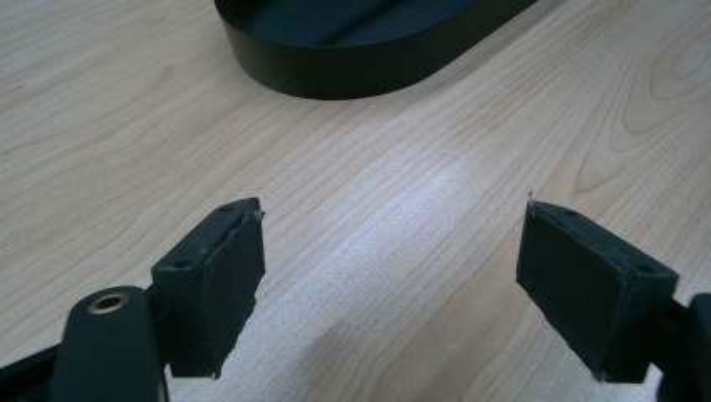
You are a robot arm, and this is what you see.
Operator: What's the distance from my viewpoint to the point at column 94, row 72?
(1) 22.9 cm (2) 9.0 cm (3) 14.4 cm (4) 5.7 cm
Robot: (1)
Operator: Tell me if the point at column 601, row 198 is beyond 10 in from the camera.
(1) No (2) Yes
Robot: (1)
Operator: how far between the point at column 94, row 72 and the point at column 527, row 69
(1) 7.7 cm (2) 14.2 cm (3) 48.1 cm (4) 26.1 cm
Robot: (4)
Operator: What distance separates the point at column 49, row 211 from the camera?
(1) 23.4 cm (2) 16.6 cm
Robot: (2)
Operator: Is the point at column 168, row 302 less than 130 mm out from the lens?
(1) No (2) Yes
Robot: (2)
